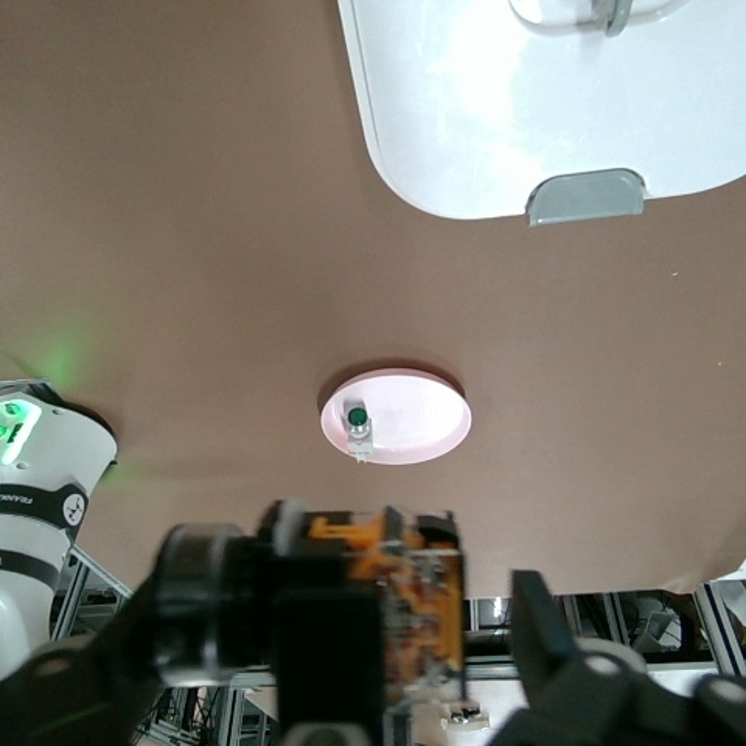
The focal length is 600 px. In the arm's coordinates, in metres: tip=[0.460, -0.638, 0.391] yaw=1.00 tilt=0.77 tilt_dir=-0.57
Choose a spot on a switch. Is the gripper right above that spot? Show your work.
Switch: at (421, 599)
Going straight down, the gripper lands at: (362, 44)
Offset right in the image ~ 0.019 m
Offset up in the image ~ 0.031 m (as if seen from straight overhead; perspective puts the point's pixel below the landing spot)
Image right, in the arm's axes = (cos(yaw), sin(yaw)) = (cos(1.00), sin(1.00)) = (0.540, 0.841)
Image up, in the arm's axes = (-sin(yaw), cos(yaw)) = (-0.841, 0.540)
Move = offset right * image right + offset up * image up = 0.019 * (0.540, 0.841) + 0.031 * (-0.841, 0.540) = (-0.016, 0.033) m
Goal = tip + move = (0.460, -0.638) + (-0.016, 0.033) = (0.444, -0.605) m
Distance to move = sqrt((-0.016)**2 + 0.033**2) = 0.037 m
Lined up (within 0.02 m)? 0.037 >= 0.02, so no
